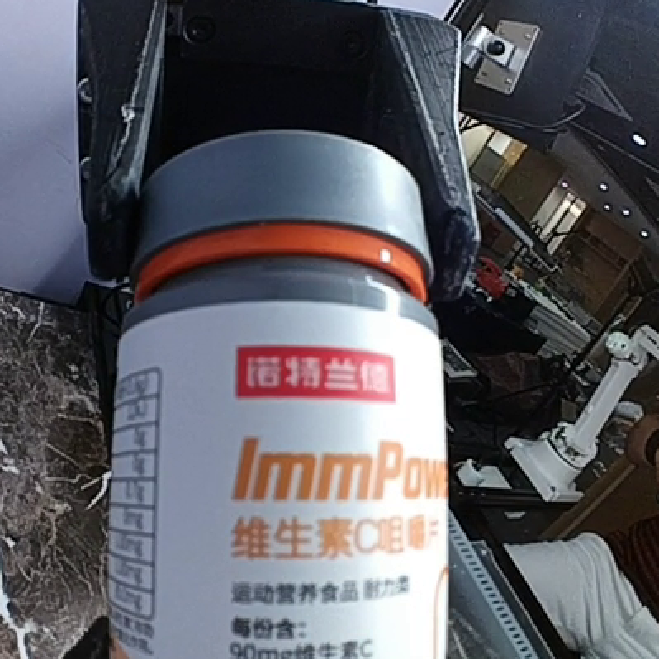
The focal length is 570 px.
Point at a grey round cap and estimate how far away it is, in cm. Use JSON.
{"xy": [283, 174], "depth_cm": 7.3}
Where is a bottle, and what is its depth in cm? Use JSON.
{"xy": [279, 577], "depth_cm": 6.0}
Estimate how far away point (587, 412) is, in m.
0.940
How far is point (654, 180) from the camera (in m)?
4.079
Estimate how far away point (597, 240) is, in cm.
423.2
